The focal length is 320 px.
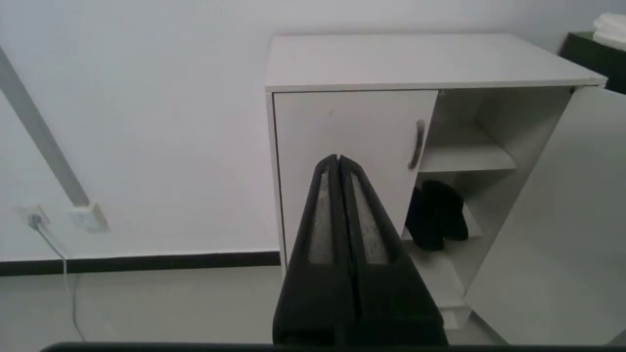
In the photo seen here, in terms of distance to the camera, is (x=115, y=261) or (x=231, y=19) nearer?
(x=231, y=19)

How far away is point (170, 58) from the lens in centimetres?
68.0

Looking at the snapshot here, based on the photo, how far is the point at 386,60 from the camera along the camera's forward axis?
53.1cm

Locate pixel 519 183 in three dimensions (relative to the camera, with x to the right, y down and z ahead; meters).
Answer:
(0.424, 0.005, 0.647)

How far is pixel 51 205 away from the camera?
2.956 ft

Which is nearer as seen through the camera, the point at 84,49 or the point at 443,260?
the point at 84,49

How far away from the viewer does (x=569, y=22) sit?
2.248 feet

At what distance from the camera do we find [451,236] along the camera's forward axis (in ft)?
2.491

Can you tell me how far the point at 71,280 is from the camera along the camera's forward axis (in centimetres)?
105.6

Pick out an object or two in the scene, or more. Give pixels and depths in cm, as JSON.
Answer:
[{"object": "grey floor", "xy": [147, 303], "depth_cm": 100.0}, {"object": "white cabinet", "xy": [391, 68], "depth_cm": 49.7}, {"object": "shelf", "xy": [468, 159], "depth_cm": 66.5}]

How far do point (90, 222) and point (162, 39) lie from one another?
0.583 meters

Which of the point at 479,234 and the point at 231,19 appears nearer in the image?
the point at 231,19

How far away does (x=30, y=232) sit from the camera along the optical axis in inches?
37.68

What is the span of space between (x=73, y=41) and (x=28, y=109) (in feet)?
0.679

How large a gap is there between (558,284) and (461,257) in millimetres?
286

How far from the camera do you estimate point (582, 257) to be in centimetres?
56.9

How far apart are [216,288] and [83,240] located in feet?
1.418

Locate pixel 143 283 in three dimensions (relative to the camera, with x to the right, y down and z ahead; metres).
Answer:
(-0.547, 0.335, 1.048)
